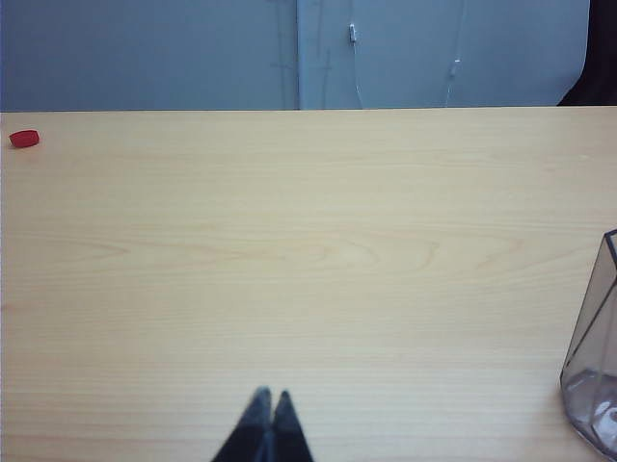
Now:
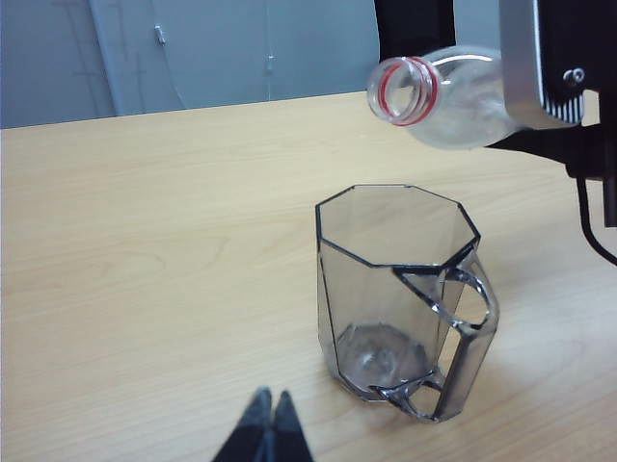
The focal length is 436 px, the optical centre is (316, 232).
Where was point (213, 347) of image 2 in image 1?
[431, 354]
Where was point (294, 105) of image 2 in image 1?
[501, 114]
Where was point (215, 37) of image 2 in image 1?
[404, 38]
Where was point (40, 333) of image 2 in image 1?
[272, 299]
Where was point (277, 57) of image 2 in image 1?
[463, 62]
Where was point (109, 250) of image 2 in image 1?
[326, 235]
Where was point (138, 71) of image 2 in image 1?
[326, 67]
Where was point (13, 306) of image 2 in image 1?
[249, 270]
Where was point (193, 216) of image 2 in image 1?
[401, 215]
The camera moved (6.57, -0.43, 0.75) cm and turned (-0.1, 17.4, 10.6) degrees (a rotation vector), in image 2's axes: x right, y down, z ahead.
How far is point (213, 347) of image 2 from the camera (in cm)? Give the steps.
Match in image 1: (431, 354)
Lens distortion: small
Without the rotation = (431, 354) rotated by (0.1, -17.4, -10.6) degrees = (316, 338)
Shift in x = 316 - 213 = 103 px
Pixels from centre = 316 - 316 = 0 px
Depth = (focal length · move right - pixels from centre · move ahead) / shift = (436 · 6.57 - 0 · 0.75) / 103 = (2864.52 - 0) / 103 = 2864.52 / 103 = 27.8 cm
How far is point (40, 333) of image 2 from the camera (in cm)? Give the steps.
Match in image 1: (272, 299)
Lens distortion: small
Without the rotation = (272, 299) rotated by (0.1, -17.4, -10.6) degrees = (145, 324)
Shift in x = 145 - 40 = 105 px
Pixels from centre = 145 - 316 = -171 px
Depth = (focal length · move right - pixels from centre · move ahead) / shift = (436 · 6.57 - (-171) · 0.75) / 105 = (2864.52 - (-128.25)) / 105 = 2992.77 / 105 = 28.5 cm
